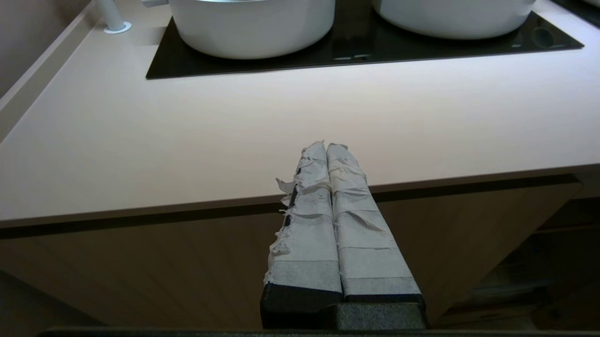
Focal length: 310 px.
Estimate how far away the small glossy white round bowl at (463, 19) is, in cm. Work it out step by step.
True size: about 26.3 cm
Edges: (386, 19), (525, 19)
Size in the image = 525 - 386 = 139 px
Depth = focal length * true size / size in the image = 310 * 26.3 / 139 = 58.7 cm
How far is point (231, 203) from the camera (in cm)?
35.9
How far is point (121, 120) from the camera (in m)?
0.458
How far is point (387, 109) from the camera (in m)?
0.457
